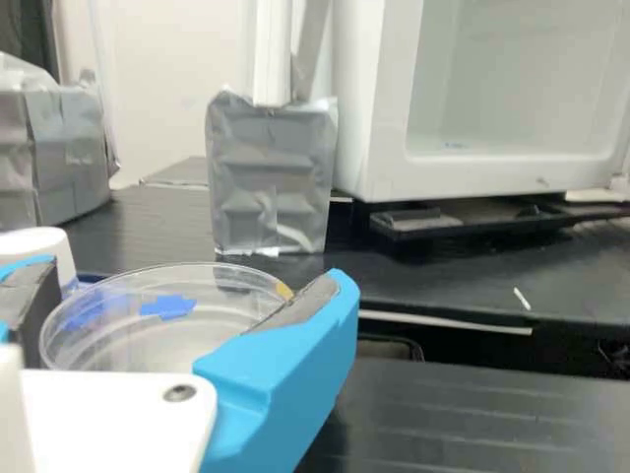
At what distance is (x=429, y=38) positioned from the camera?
2.035 ft

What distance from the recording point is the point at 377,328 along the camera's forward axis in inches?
10.69

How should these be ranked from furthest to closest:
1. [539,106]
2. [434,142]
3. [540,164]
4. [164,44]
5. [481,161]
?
1. [164,44]
2. [539,106]
3. [434,142]
4. [540,164]
5. [481,161]

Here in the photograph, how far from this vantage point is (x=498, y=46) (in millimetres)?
558

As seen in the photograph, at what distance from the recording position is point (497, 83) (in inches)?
22.14

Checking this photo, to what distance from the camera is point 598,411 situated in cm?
17.3

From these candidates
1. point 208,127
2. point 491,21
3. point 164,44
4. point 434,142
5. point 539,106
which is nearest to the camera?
point 208,127

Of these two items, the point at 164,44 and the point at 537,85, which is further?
the point at 164,44

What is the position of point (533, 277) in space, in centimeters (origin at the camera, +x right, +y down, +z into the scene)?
(15.2, 2.9, 30.8)

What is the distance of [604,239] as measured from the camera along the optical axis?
0.400 m

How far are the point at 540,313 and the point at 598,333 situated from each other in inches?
1.24

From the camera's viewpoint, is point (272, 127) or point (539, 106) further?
point (539, 106)

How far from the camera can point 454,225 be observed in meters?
0.326

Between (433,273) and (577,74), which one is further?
(577,74)

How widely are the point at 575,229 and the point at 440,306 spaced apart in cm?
25.2

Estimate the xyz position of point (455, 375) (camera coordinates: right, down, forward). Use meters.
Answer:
(0.060, 0.062, 0.190)

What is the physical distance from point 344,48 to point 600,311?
0.847ft

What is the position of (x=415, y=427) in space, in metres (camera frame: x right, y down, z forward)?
(0.036, 0.071, 0.161)

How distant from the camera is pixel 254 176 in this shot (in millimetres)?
316

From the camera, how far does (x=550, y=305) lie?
266mm

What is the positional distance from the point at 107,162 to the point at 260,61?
22.7 centimetres

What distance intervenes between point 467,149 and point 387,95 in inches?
5.95

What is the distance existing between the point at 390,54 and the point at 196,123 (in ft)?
2.904
